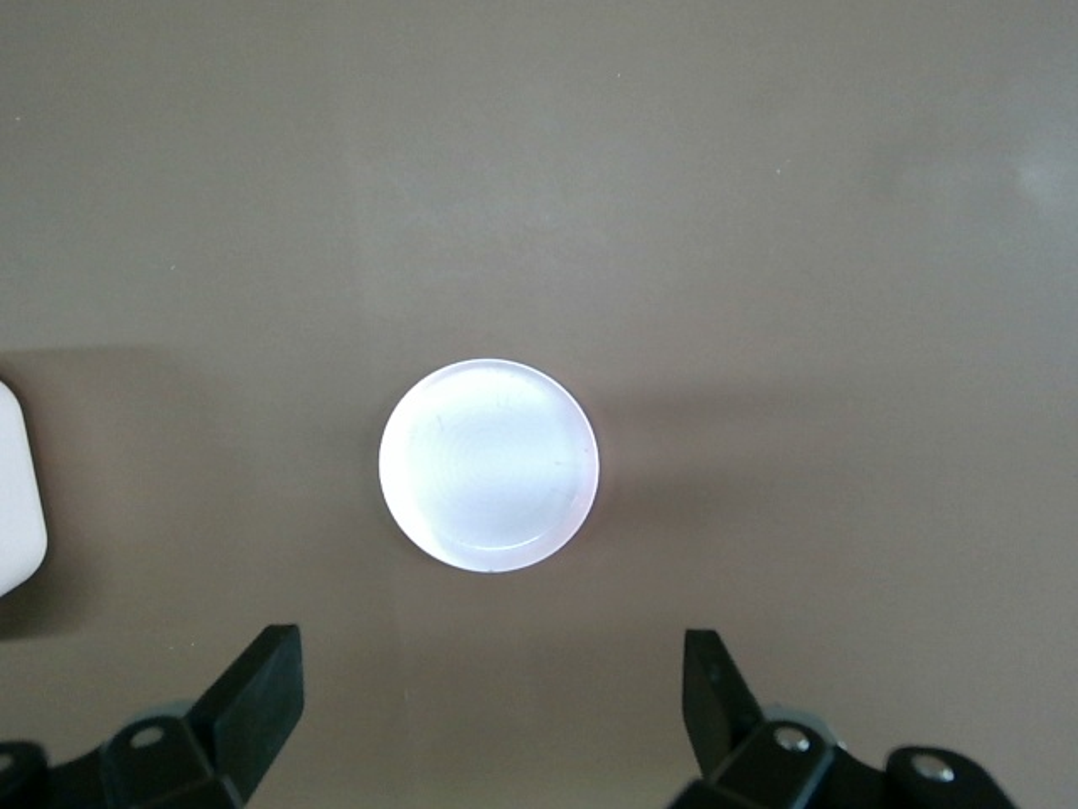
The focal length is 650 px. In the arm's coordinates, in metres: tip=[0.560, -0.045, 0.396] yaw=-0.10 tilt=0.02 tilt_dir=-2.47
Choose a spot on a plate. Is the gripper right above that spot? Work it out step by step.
Plate: pixel (489, 455)
Where the gripper would land: (534, 415)
Error right in the image ≈ -0.039 m
Error up in the image ≈ -0.035 m
Image right, in the arm's axes = (cos(yaw), sin(yaw)) = (cos(-0.10), sin(-0.10)) = (0.995, -0.100)
Image up, in the arm's axes = (-sin(yaw), cos(yaw)) = (0.100, 0.995)
Move = error right × image right + error up × image up = -0.039 × (0.995, -0.100) + (-0.035) × (0.100, 0.995) = (-0.042, -0.031) m
Goal = tip + move = (0.560, -0.045) + (-0.042, -0.031) = (0.518, -0.076) m
Length of the move = √((-0.042)² + (-0.031)²) = 0.052 m
Lined up (within 0.02 m)? 0.052 ≥ 0.02, so no
